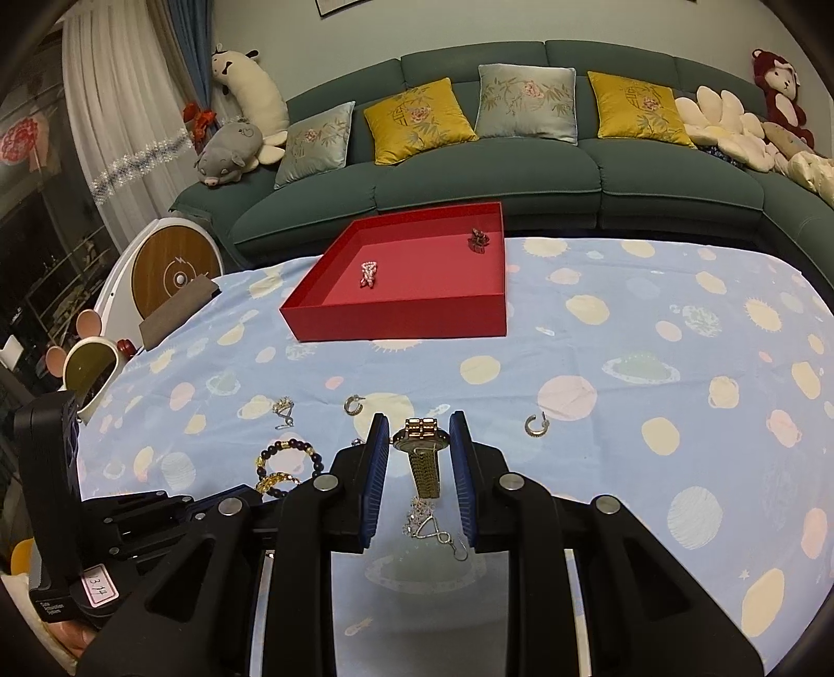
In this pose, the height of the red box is 0.048 m.
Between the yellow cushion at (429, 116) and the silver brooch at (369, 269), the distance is 1.012 m.
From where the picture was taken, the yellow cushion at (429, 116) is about 1.056 m away.
